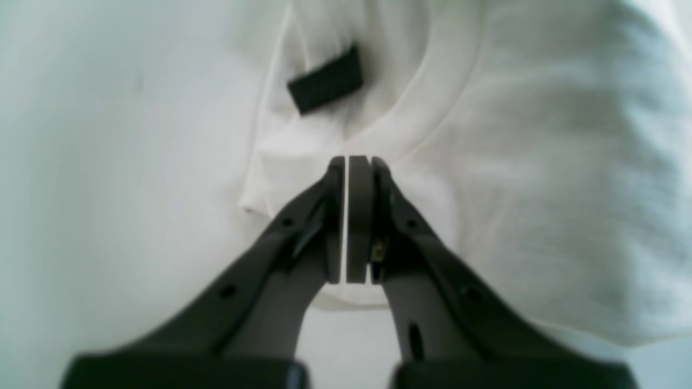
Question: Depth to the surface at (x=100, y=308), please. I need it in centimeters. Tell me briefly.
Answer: The surface at (x=100, y=308) sits about 18.6 cm away.

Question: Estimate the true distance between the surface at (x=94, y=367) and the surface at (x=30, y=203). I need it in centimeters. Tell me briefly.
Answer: 24.6 cm or so.

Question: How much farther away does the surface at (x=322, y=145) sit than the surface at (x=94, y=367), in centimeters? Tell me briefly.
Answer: 13.7 cm behind.

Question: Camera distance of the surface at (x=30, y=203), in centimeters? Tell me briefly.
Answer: Close to 20.0 cm.

